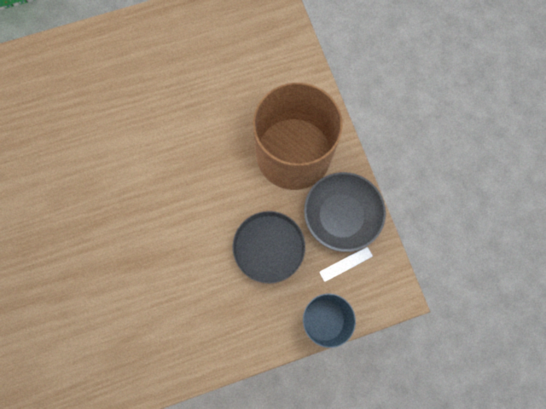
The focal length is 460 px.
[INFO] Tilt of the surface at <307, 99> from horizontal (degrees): 90
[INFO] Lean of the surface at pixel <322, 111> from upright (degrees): 0
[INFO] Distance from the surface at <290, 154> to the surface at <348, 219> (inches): 6
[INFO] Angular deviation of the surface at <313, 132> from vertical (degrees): 89
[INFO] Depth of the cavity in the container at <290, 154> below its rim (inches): 5
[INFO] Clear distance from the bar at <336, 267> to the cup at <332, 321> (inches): 1
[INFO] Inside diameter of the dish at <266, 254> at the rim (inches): 5
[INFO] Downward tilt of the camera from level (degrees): 76
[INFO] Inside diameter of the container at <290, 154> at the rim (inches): 5
